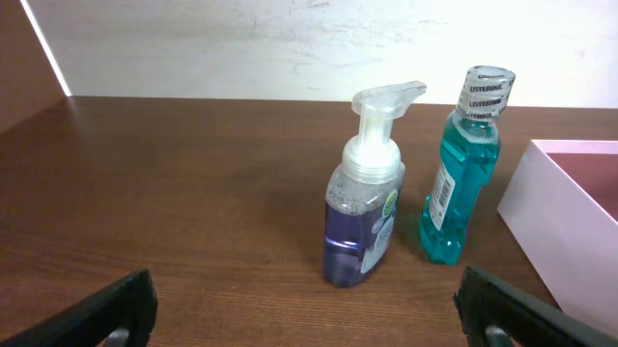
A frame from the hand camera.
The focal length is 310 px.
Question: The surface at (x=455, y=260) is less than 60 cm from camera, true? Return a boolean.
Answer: true

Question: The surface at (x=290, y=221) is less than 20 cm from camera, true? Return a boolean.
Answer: false

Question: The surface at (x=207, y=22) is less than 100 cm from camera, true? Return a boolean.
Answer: true

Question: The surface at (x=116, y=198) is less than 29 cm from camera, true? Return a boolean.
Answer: false

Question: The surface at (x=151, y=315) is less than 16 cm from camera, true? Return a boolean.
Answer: true

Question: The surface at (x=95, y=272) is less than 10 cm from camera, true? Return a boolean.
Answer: false

